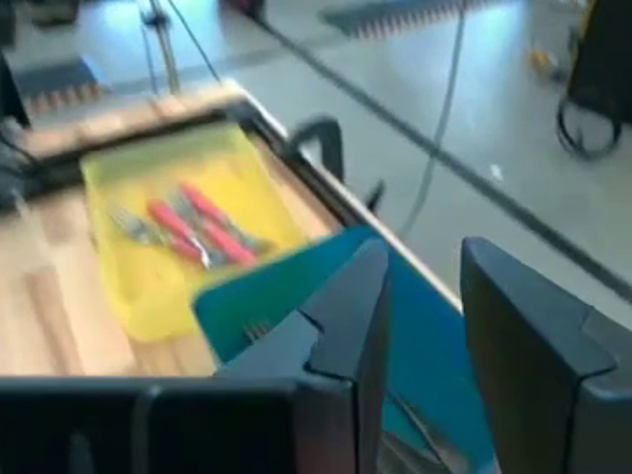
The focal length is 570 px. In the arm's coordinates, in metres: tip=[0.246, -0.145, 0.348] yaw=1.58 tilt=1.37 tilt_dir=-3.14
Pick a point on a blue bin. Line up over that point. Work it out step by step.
Blue bin: at (253, 299)
Where the gripper would land: below the picture
Gap right in the picture ≈ -0.115 m
Gap up in the picture ≈ 0.283 m
Picture right, in the arm's axes = (cos(yaw), sin(yaw)) = (cos(1.58), sin(1.58)) = (-0.009, 1.000)
Picture up, in the arm's axes = (-sin(yaw), cos(yaw)) = (-1.000, -0.009)
Move = gap right × picture right + gap up × picture up = -0.115 × (-0.009, 1.000) + 0.283 × (-1.000, -0.009) = (-0.282, -0.118) m
Goal = tip + move = (0.246, -0.145) + (-0.282, -0.118) = (-0.036, -0.263) m
Distance to move = √((-0.282)² + (-0.118)²) = 0.306 m
Already lined up (within 0.02 m)? 0.306 ≥ 0.02, so no
